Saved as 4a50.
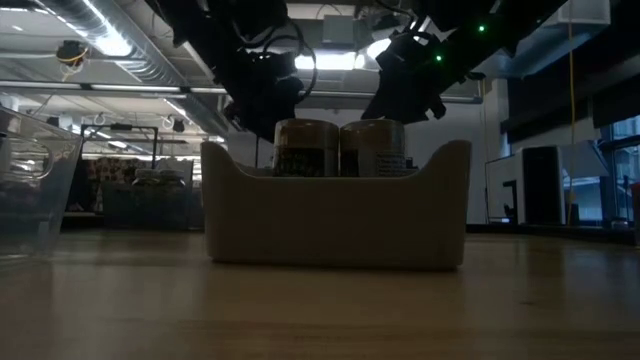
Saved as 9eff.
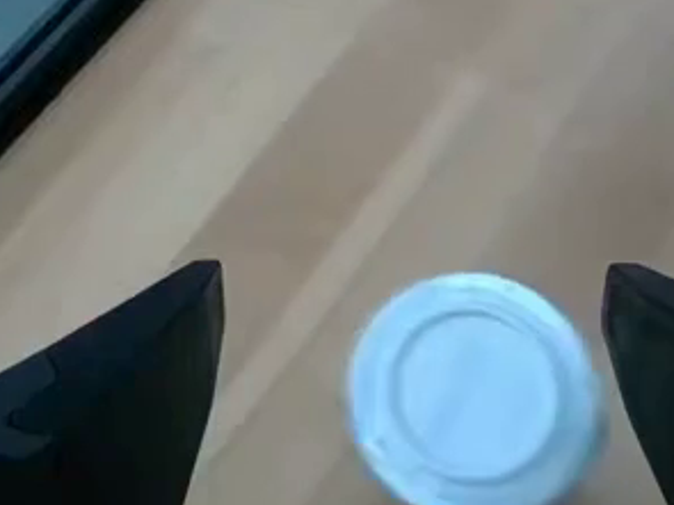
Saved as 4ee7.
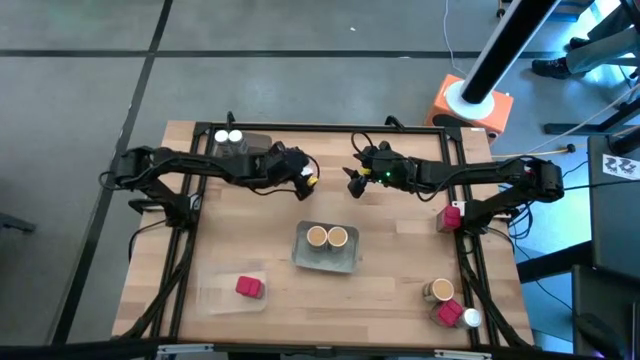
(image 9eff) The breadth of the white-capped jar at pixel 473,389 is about 1.8 inches.
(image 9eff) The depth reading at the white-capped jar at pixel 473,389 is 5.2 inches.
